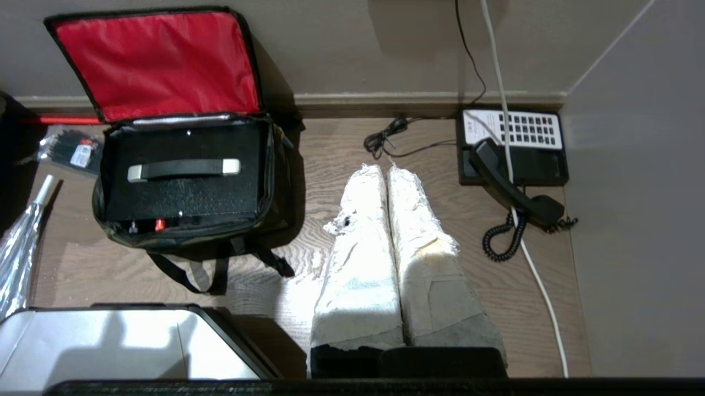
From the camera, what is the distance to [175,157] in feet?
2.082

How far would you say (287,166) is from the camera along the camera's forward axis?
2.296 ft

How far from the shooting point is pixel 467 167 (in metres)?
0.729

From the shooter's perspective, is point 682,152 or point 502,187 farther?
point 502,187

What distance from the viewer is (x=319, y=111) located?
2.581 ft

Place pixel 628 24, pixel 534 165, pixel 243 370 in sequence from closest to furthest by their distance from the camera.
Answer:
pixel 243 370, pixel 628 24, pixel 534 165

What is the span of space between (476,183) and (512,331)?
29.7cm

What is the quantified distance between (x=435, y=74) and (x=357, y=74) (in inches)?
5.86

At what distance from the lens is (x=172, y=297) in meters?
0.711

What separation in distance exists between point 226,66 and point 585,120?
0.658 metres

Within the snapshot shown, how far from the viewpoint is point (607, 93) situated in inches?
23.78

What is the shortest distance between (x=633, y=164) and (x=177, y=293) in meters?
0.841

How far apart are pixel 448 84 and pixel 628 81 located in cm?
29.0

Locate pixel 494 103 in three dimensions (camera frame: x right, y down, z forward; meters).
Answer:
(0.299, -0.205, 0.748)

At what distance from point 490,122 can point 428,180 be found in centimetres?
17.3

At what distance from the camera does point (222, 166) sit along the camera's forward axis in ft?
2.024

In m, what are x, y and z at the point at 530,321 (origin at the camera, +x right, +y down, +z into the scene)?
(0.338, 0.231, 0.673)

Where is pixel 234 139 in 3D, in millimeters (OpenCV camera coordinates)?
(-213, -109, 636)

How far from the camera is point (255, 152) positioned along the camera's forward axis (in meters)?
0.627

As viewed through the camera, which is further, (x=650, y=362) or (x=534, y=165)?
(x=534, y=165)

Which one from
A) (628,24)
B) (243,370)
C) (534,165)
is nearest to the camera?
(243,370)

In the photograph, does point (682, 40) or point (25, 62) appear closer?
point (682, 40)

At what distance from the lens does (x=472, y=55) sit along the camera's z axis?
2.033 feet
